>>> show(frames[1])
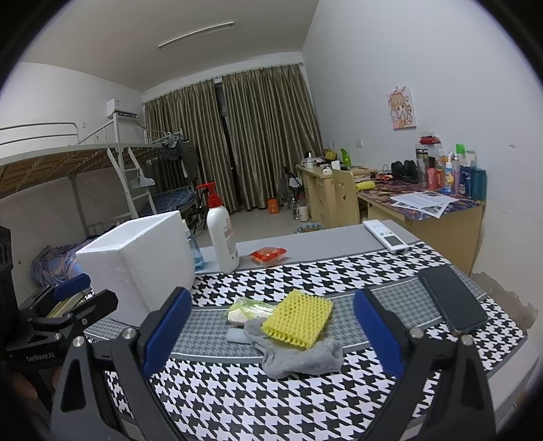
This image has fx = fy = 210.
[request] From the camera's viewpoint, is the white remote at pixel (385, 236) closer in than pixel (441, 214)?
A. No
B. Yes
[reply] B
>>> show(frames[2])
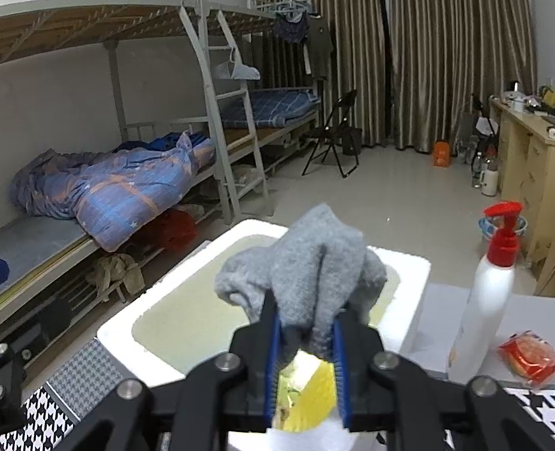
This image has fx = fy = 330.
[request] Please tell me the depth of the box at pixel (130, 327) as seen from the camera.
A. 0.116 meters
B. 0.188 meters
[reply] B
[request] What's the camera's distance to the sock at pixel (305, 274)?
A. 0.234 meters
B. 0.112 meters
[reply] B
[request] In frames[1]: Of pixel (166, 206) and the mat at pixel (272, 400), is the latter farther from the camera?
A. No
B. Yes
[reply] A
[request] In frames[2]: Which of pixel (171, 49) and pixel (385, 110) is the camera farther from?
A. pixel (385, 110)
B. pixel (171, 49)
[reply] A
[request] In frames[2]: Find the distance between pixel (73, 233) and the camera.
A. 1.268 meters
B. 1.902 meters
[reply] A
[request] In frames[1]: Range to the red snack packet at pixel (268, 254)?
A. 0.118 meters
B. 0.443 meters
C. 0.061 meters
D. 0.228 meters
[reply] B
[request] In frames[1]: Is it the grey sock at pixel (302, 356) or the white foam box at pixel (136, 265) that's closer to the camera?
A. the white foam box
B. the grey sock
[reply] B
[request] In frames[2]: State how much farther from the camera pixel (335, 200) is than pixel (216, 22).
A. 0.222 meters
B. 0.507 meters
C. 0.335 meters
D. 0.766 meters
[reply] B
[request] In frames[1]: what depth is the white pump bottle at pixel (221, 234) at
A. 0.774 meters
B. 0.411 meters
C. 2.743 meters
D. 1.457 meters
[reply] B
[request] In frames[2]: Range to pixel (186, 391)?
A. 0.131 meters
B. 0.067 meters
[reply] B
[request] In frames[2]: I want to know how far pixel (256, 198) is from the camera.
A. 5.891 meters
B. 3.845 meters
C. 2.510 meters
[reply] C
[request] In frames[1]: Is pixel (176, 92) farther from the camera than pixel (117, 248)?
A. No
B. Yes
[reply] B
